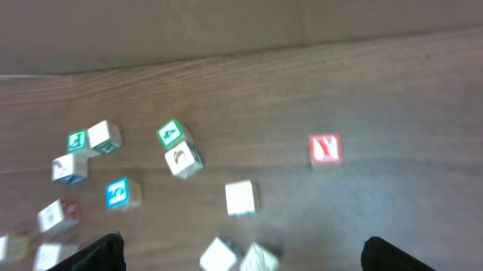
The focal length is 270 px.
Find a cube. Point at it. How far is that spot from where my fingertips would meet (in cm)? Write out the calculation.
Where the fingertips would meet: at (250, 249), depth ~ 9.5 cm
Cube: at (104, 132), depth ~ 36.5 cm
Forward = object depth - fingertip depth = 36.5 - 9.5 = 27.0 cm
Right of the fingertips ~ -19.6 cm
Down from the fingertips ~ -5.7 cm
Distance = sqrt(forward**2 + right**2 + down**2) = sqrt(27.0**2 + (-19.6)**2 + (-5.7)**2) = 33.8 cm
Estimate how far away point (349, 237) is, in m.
0.279
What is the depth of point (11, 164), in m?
0.435
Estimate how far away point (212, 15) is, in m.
0.323
